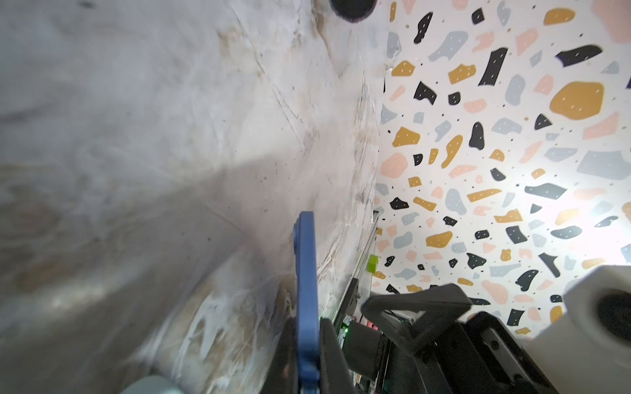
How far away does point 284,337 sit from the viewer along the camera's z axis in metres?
0.08

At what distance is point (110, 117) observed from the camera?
0.06 metres

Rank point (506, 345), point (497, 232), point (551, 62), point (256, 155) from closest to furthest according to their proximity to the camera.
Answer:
1. point (256, 155)
2. point (506, 345)
3. point (551, 62)
4. point (497, 232)

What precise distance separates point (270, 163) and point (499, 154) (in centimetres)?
49.2

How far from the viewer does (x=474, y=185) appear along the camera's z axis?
46.7cm

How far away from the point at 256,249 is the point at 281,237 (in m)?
0.03

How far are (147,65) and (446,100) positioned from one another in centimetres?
49.3

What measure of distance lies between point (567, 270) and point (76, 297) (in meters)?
0.74

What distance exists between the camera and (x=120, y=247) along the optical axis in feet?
0.23

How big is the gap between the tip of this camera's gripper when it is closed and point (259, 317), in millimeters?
66

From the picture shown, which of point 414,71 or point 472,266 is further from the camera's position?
point 472,266

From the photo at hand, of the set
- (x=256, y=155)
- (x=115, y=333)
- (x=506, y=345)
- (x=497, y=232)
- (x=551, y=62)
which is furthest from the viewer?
(x=497, y=232)

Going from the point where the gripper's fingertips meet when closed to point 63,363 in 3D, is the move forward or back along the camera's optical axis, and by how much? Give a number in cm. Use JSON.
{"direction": "back", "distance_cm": 3.2}

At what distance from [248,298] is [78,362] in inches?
2.99

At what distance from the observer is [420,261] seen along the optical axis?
1.948ft

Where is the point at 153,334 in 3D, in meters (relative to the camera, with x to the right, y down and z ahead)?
(-0.060, 0.045, 0.084)

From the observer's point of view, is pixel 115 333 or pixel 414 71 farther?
pixel 414 71

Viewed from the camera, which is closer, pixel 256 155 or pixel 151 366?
pixel 151 366

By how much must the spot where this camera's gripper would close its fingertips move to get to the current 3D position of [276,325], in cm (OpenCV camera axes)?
(-2.6, 3.4, 7.8)

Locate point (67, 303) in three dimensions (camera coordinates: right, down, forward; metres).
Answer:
(-0.067, 0.025, 0.061)

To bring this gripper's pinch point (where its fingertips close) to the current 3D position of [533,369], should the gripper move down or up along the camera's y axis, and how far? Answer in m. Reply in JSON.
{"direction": "down", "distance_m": 0.041}

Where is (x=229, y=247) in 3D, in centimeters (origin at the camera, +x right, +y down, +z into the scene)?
(-4.1, 1.9, 11.3)

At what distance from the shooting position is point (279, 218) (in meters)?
0.15

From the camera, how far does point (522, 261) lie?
496 millimetres

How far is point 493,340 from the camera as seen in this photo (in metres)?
0.15

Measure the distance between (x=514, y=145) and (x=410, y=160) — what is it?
0.581ft

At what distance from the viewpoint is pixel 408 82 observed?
1.426ft
